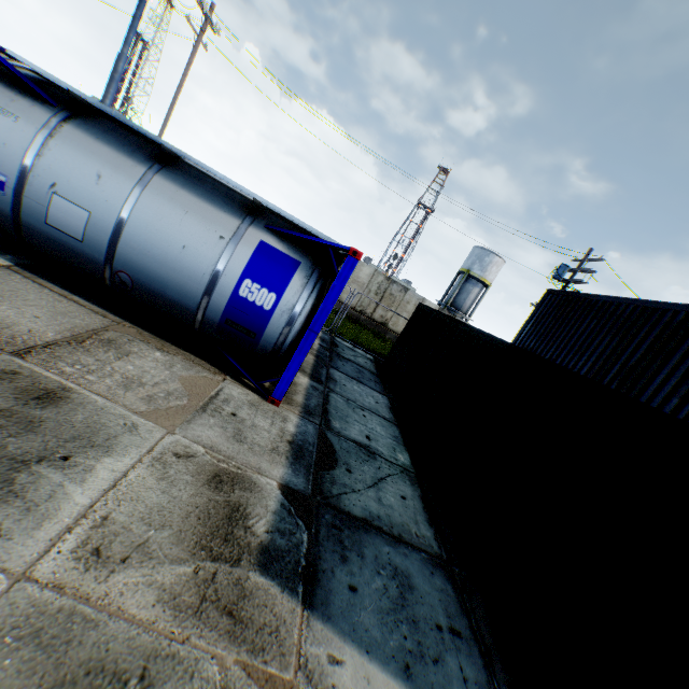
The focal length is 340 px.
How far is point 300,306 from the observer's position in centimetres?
573

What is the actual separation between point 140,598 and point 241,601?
75 centimetres

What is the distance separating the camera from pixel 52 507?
264 cm

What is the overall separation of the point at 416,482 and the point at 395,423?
2.41 m

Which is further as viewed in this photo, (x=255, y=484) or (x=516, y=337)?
(x=516, y=337)

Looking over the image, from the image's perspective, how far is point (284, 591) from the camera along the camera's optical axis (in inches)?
119

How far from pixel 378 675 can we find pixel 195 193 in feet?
21.1

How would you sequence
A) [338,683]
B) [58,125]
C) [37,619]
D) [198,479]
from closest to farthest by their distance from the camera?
1. [37,619]
2. [338,683]
3. [198,479]
4. [58,125]

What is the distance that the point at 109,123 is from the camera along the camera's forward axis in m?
5.62

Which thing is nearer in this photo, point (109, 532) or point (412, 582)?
point (109, 532)

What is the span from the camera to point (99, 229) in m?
5.42

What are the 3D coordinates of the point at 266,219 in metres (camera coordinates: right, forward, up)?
(-1.33, 5.88, 2.14)

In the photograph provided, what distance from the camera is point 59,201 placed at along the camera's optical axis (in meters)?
5.32

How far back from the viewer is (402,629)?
3.29 metres

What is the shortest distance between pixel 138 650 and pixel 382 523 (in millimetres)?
3096

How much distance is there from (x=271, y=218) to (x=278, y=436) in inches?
145

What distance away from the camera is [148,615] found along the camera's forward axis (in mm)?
2342

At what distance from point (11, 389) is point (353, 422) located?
5325mm

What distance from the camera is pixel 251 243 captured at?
562cm

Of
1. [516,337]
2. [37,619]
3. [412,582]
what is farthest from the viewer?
[516,337]

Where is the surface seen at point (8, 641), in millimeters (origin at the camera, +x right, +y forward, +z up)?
(-1858, 1902, -1638)

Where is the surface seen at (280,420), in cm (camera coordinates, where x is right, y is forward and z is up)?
(-106, 571, -126)

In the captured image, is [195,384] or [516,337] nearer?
[195,384]
